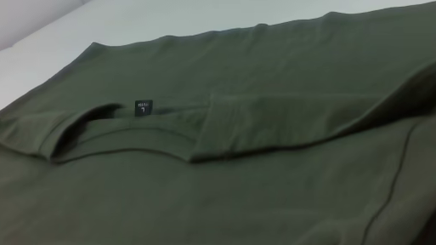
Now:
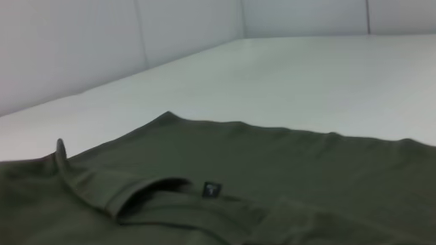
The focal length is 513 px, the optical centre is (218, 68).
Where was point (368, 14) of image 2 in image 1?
out of view
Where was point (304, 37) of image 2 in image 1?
out of view
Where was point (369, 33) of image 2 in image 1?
out of view
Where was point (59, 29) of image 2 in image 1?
out of view
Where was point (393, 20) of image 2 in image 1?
out of view
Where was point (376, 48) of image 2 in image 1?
out of view
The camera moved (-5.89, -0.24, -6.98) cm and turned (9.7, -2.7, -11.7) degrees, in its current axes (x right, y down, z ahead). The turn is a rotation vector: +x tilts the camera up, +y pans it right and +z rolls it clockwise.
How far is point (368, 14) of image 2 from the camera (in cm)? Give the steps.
Same point in image 1: out of view, so can't triangulate
Depth by eye: about 124.8 cm
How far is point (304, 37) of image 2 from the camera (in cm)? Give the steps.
Same point in image 1: out of view, so can't triangulate
Depth by eye: about 135.8 cm
